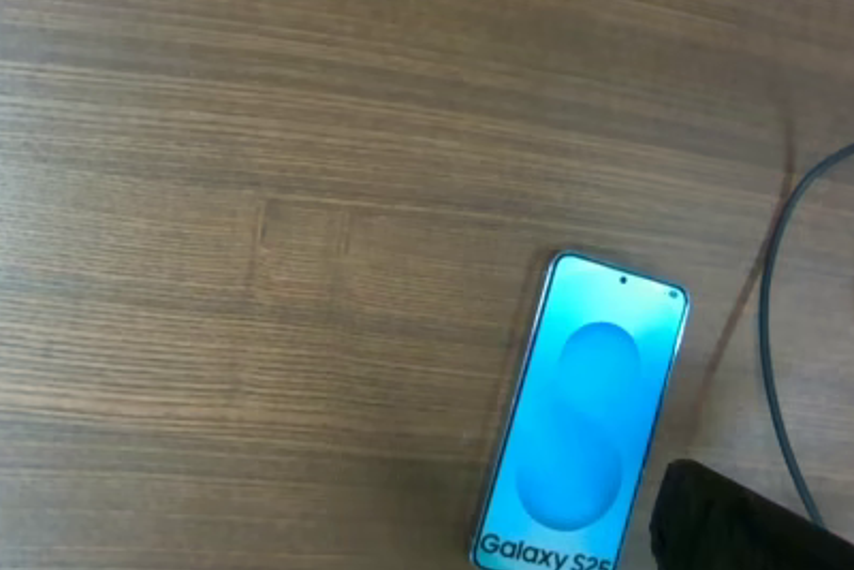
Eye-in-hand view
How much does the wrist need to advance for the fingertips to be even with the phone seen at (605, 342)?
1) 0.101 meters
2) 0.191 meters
2) 0.191 meters

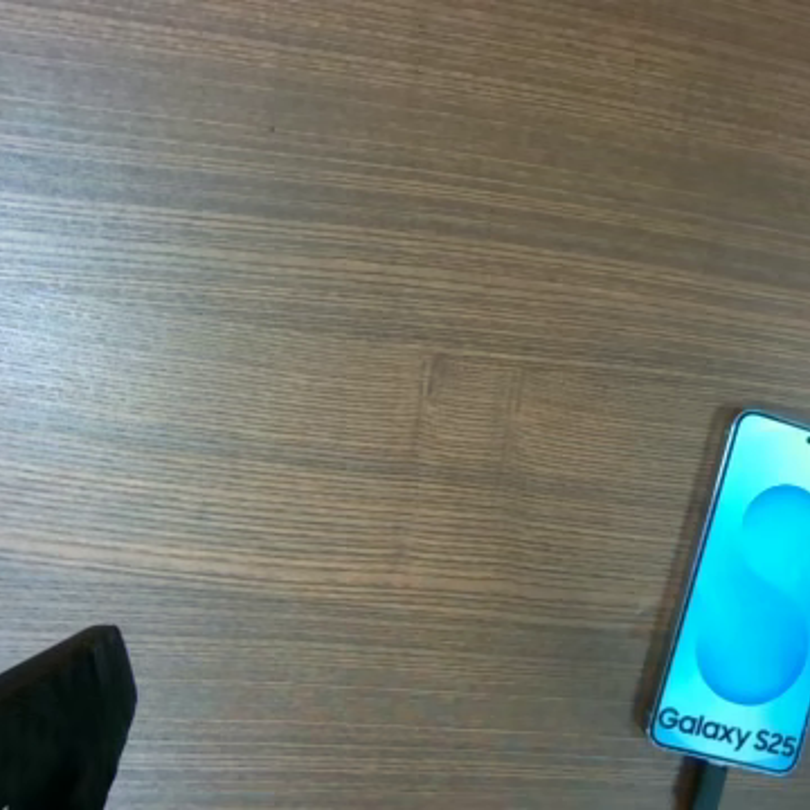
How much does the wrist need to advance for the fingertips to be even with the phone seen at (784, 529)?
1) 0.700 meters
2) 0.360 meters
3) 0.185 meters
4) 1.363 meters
3) 0.185 meters

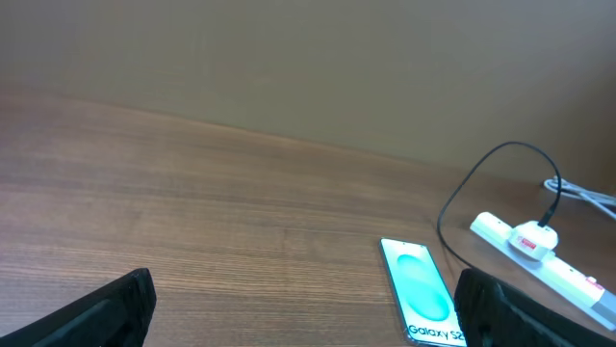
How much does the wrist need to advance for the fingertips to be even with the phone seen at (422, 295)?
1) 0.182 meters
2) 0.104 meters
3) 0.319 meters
1) 0.182 meters

